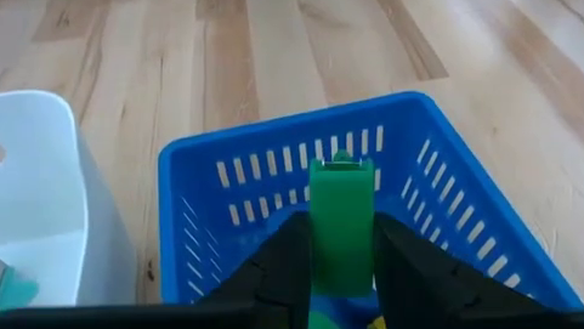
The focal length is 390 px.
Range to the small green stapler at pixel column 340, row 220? 110 mm
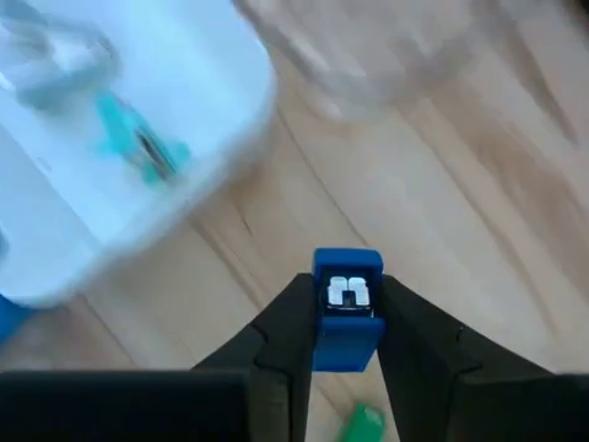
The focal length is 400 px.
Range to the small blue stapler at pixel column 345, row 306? 93 mm
